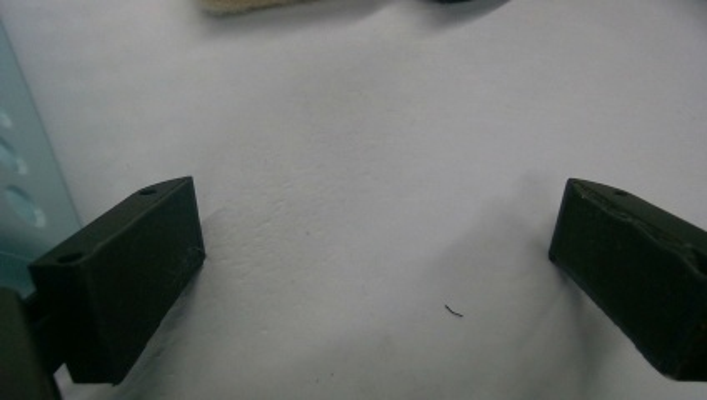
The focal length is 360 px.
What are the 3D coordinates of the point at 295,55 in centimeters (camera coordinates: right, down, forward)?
(-2.0, -5.0, 12.4)

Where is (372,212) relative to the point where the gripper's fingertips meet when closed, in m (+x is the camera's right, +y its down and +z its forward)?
(-0.005, 0.001, -0.010)

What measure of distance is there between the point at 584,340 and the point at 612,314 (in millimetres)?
27

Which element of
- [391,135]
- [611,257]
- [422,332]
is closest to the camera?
[611,257]

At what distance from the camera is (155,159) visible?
10.7 centimetres

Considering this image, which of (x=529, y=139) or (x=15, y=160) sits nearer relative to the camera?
(x=15, y=160)

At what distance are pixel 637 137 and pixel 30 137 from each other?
179 millimetres

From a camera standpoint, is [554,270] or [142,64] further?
[142,64]

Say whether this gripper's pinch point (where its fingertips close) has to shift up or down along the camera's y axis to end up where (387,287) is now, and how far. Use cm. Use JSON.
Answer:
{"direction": "down", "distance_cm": 2.1}

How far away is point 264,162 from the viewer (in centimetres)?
10.7

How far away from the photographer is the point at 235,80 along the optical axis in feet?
0.391

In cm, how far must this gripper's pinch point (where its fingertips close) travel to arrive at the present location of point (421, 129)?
2.7

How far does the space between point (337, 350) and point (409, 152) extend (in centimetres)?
5.9

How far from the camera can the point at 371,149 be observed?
0.110 metres

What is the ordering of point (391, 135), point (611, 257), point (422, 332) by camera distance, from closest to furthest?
point (611, 257), point (422, 332), point (391, 135)

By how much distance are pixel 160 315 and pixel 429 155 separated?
0.081m

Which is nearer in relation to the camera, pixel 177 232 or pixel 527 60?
pixel 177 232

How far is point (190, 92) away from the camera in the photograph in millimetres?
117

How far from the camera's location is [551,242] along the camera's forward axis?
3.79 inches

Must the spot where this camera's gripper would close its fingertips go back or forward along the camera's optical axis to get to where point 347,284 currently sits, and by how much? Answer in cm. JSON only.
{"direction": "back", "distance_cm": 1.8}

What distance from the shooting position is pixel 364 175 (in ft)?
0.348

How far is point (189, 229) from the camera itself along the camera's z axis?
8.1 centimetres

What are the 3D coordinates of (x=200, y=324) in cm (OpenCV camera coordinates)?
(-3.8, 3.1, 8.9)

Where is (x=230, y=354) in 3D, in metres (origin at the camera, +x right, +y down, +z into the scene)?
(-0.029, 0.037, 0.086)

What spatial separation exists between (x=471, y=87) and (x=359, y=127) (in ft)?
0.134

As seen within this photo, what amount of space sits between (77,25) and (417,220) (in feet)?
0.448

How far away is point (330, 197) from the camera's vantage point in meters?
0.103
